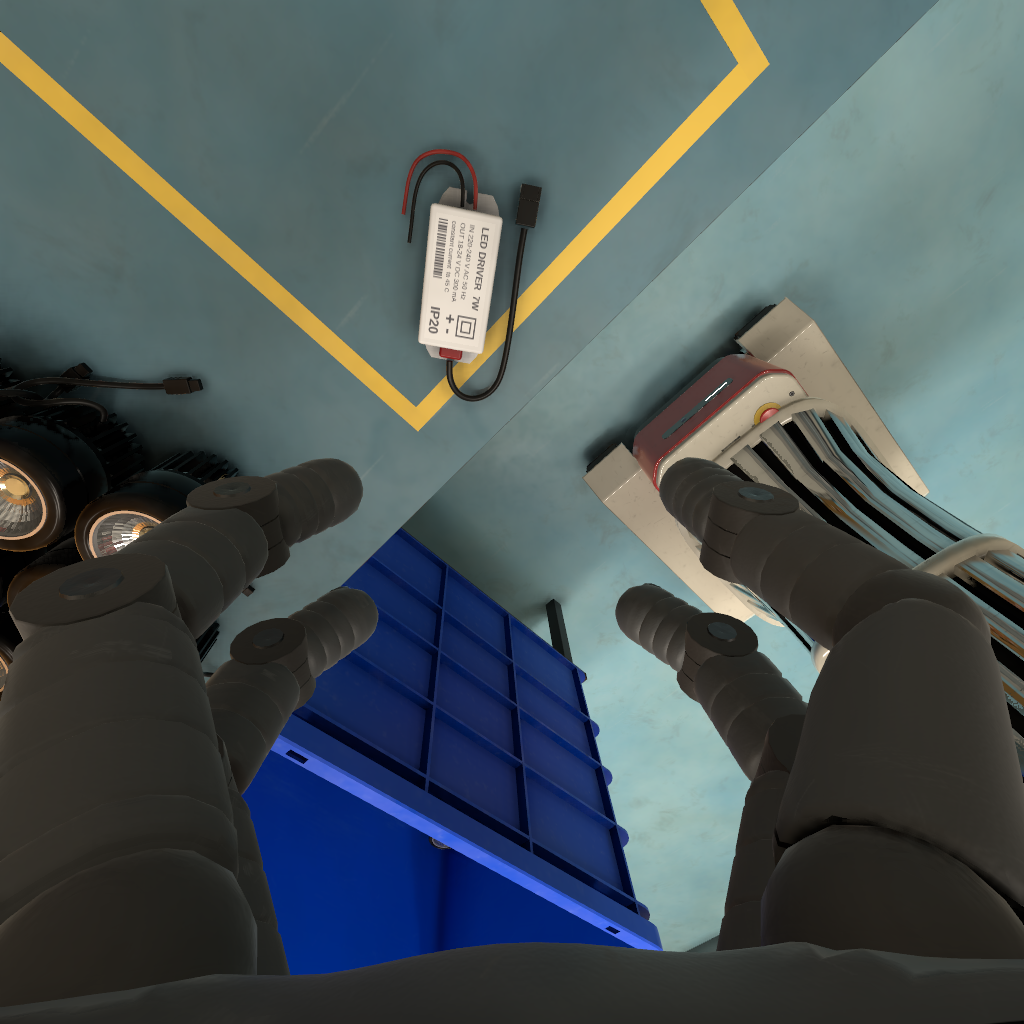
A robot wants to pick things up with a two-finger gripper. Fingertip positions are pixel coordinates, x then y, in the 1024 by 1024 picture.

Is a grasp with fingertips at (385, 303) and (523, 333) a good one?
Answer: Yes

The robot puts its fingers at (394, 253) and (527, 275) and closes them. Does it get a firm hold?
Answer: Yes

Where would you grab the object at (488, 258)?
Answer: [[404, 270], [514, 290]]

